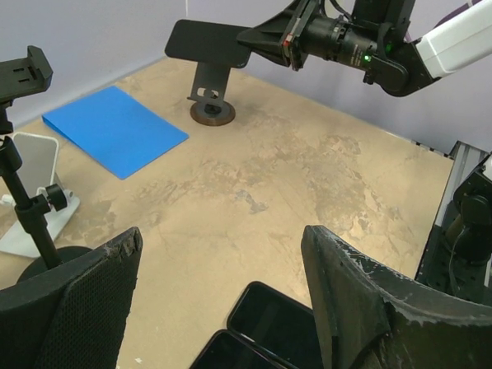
which way does the thin dark phone at (x=274, y=321) need to move to get to the phone stand at (x=37, y=147)? left or right?
Left.
Which direction on screen, down or up, brings the thin dark phone at (x=274, y=321) to the phone stand at (x=37, y=147)?
Up.
